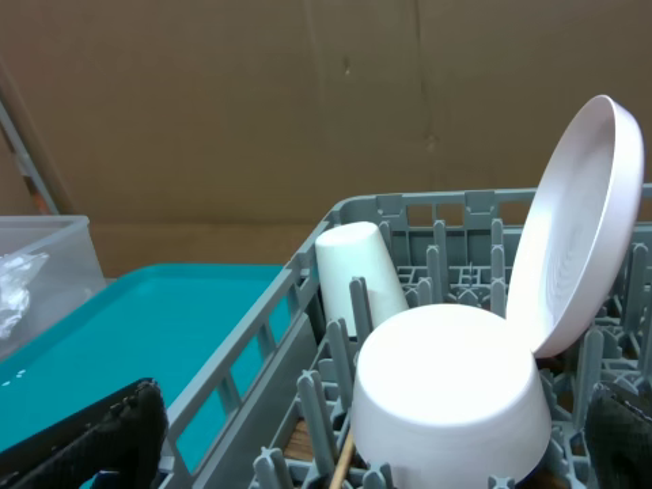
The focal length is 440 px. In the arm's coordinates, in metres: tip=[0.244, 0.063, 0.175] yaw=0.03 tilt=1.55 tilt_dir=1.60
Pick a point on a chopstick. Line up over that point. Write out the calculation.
Chopstick: pixel (341, 461)
Where the gripper would land: below the picture
Offset right in the picture ≈ -0.041 m
Offset up in the picture ≈ 0.114 m
Picture right, in the arm's axes = (cos(yaw), sin(yaw)) = (cos(0.03), sin(0.03)) = (1.000, 0.030)
Picture up, in the arm's axes = (-sin(yaw), cos(yaw)) = (-0.030, 1.000)
Move = offset right × picture right + offset up × picture up = -0.041 × (1.000, 0.030) + 0.114 × (-0.030, 1.000) = (-0.044, 0.113) m
New position = tip + move = (0.244, 0.063) + (-0.044, 0.113) = (0.200, 0.176) m
Distance to move = √((-0.044)² + 0.113²) = 0.121 m
Lined up to begin with (within 0.02 m)? 0.121 ≥ 0.02, so no
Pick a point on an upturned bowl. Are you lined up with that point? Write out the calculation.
Upturned bowl: pixel (453, 394)
Where the gripper would land: below the picture
Offset right in the picture ≈ 0.027 m
Offset up in the picture ≈ 0.092 m
Picture right, in the arm's axes = (cos(yaw), sin(yaw)) = (cos(0.03), sin(0.03)) = (1.000, 0.030)
Picture up, in the arm's axes = (-sin(yaw), cos(yaw)) = (-0.030, 1.000)
Move = offset right × picture right + offset up × picture up = 0.027 × (1.000, 0.030) + 0.092 × (-0.030, 1.000) = (0.024, 0.093) m
New position = tip + move = (0.244, 0.063) + (0.024, 0.093) = (0.268, 0.156) m
Distance to move = √(0.024² + 0.093²) = 0.096 m
Lined up (within 0.02 m)? 0.096 ≥ 0.02, so no
